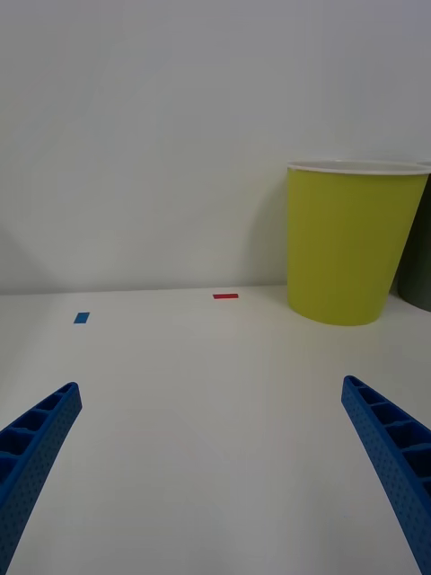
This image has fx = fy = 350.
Can you estimate how far the spot at (371, 503) is from the spot at (145, 473) in m?
Just about 0.179 m.

Estimate how far the spot at (221, 269) lies from the spot at (141, 199) in the physical scene. [m]
Around 0.191 m.

Give me the range from the camera to the light green bin at (355, 243). [m]
Maybe 0.470 m.

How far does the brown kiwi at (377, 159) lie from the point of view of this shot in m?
I don't see the brown kiwi anywhere in the frame.

